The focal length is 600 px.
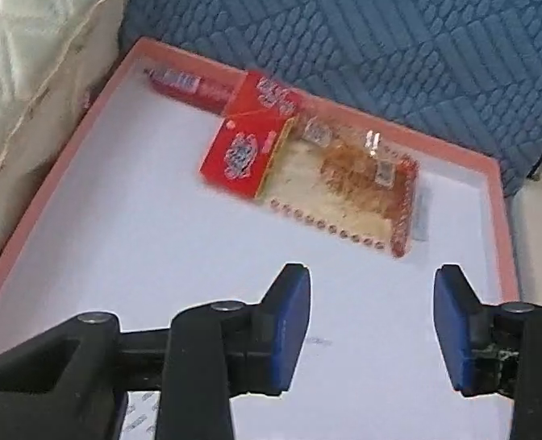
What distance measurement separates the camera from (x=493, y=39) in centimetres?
40.2

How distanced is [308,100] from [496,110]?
0.492 feet

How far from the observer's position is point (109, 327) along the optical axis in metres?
0.098

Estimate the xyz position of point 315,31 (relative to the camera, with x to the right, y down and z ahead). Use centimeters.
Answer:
(3.1, -13.8, 43.1)

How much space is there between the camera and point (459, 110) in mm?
461

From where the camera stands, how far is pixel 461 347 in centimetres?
10.4

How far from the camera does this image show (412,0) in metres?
0.395

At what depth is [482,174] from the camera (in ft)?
1.583

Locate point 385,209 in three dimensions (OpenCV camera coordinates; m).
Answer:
(0.084, -0.007, 0.445)

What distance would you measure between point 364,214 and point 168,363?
0.361 meters

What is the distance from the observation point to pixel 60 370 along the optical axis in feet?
0.296

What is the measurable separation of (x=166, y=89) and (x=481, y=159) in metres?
0.262

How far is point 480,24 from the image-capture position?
0.395m

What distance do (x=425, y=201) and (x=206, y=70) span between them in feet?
0.652

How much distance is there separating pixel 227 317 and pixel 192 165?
0.334 metres

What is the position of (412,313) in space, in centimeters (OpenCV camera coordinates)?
(9.3, 6.3, 39.8)

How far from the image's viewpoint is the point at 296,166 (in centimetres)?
44.8

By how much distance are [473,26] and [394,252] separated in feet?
0.562
